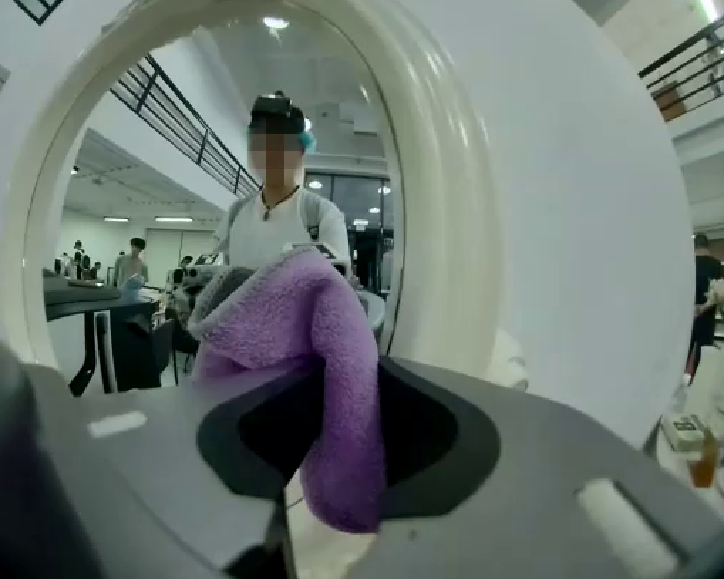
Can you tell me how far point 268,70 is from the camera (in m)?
2.513

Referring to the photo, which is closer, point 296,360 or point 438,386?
point 438,386

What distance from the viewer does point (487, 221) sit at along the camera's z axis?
0.103 m

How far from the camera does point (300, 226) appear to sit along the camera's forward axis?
22.97 inches

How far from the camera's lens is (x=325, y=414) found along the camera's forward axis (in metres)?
0.096

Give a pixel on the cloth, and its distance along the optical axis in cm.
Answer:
(347, 367), 9.7 cm

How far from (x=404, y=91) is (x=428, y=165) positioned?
0.051 metres

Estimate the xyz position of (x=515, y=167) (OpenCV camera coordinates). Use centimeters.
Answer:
(9.8, -7.3, 10.5)

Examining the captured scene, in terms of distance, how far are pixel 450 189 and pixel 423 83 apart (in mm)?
68

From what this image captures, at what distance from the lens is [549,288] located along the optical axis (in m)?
0.116

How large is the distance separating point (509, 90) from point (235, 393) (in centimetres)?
24.1

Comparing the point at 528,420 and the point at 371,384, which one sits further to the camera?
the point at 371,384

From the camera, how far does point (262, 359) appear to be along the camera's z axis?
0.321ft

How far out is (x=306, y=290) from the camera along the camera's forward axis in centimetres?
10.4

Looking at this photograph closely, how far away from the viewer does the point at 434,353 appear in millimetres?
115

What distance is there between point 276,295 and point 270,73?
496.4 centimetres

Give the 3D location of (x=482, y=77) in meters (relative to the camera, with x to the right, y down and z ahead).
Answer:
(0.089, -0.145, 0.096)

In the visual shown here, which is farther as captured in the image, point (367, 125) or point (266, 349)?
point (367, 125)
